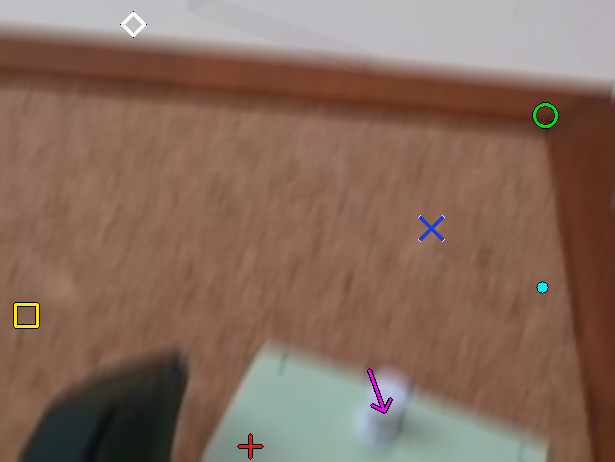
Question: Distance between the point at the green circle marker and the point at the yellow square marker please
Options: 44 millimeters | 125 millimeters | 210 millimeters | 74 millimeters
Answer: 125 millimeters

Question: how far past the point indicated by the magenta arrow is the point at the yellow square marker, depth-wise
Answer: 24 millimeters

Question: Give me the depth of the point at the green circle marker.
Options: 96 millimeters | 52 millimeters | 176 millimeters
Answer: 176 millimeters

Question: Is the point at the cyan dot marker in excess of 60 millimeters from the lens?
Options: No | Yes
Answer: Yes

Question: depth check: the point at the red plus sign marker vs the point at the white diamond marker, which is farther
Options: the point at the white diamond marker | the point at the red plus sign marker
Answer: the point at the white diamond marker

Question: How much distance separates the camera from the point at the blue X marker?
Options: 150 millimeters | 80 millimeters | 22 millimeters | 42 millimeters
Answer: 150 millimeters

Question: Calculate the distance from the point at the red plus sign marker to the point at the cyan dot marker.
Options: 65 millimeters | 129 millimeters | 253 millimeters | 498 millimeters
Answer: 65 millimeters

